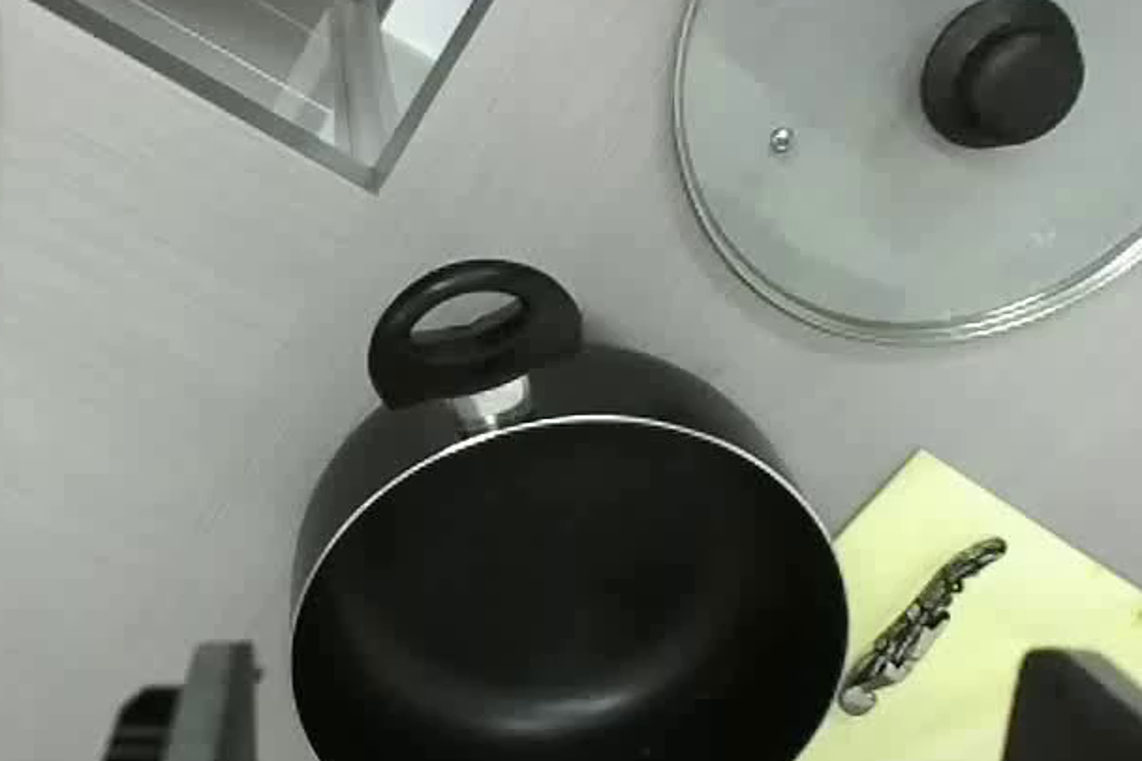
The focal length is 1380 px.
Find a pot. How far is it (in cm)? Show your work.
Location: (560, 630)
Endpoints: (332, 462), (792, 760)
Apparent size = sqrt((792 - 332)^2 + (760 - 462)^2) = 548 px
Real size: about 25.6 cm
Distance from the camera = focal length * real size / apparent size = 1380 * 25.6 / 548 = 64.5 cm
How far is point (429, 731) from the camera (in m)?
0.709
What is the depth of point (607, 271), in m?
0.625
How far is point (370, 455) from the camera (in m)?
0.596
